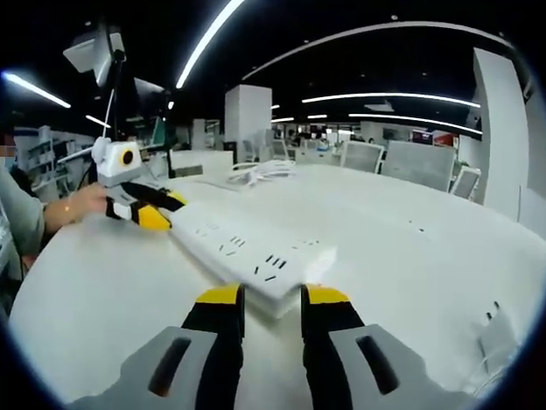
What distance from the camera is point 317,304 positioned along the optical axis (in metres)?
0.08

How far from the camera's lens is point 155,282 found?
13.7 cm

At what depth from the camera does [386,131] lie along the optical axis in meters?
4.02

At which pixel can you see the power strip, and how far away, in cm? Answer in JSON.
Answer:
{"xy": [247, 252], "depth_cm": 15.2}

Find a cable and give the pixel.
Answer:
(496, 338)

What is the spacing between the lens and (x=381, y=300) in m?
0.12

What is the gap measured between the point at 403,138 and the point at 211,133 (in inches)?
220.80

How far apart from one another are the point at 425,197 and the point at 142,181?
2.375 feet

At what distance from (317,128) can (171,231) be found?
5353 mm

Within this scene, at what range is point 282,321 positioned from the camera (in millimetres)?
113

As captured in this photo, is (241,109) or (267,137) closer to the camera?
(267,137)

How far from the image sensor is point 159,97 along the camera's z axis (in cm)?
140.2

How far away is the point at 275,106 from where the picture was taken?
5.22 meters

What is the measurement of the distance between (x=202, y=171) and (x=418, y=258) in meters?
2.17

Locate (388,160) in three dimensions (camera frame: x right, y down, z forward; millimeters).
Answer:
(695, -267, 943)

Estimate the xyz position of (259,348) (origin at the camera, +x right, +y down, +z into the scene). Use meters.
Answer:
(-0.008, 0.089, 0.090)

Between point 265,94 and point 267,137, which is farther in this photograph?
point 265,94

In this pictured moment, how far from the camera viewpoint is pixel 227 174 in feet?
2.13

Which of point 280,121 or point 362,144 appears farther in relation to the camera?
point 280,121
